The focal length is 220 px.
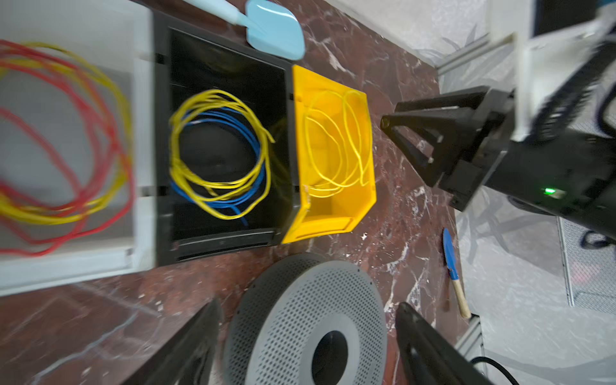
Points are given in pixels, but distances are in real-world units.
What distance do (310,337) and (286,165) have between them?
0.554ft

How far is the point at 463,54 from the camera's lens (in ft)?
2.06

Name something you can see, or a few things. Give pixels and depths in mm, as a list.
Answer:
- white tray [140, 133]: 146 mm

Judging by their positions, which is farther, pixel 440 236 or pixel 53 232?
pixel 440 236

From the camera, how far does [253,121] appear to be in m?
0.24

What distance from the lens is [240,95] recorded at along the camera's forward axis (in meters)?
0.24

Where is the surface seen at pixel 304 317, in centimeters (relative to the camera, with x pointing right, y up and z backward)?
(-0.2, -12.0, -22.1)

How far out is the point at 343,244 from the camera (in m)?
0.35

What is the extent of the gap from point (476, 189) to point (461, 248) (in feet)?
2.16

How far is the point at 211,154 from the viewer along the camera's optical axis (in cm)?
24.2

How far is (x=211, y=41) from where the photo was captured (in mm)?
179

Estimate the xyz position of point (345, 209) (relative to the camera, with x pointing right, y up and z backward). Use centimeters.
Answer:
(5.7, -2.5, -32.2)

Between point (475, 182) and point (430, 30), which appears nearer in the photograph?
point (475, 182)

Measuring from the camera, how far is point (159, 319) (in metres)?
0.20

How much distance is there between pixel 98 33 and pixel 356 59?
0.39 m

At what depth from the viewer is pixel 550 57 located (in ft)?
0.43

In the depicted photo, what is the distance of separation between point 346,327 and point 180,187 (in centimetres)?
22.8

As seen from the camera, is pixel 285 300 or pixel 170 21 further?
pixel 285 300
